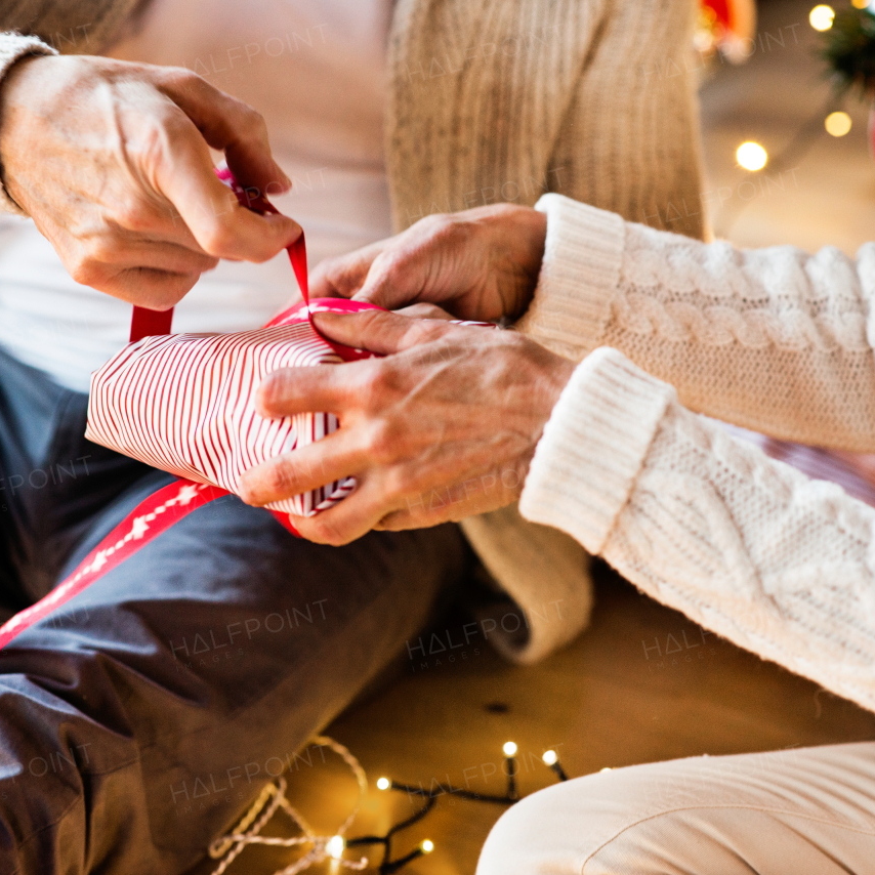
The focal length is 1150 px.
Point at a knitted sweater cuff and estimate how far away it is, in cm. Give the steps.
Location: (594, 446)
Edge pixels: (559, 528), (630, 363)
Size in pixels = √((630 - 559)² + (528 - 363)²) = 180 px
True size ≈ 8.5 cm
Distance from the camera = focal length · true size / size in pixels = 1150 · 8.5 / 180 = 54.3 cm
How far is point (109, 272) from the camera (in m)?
0.620
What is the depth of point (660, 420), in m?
0.543
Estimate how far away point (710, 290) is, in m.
0.718
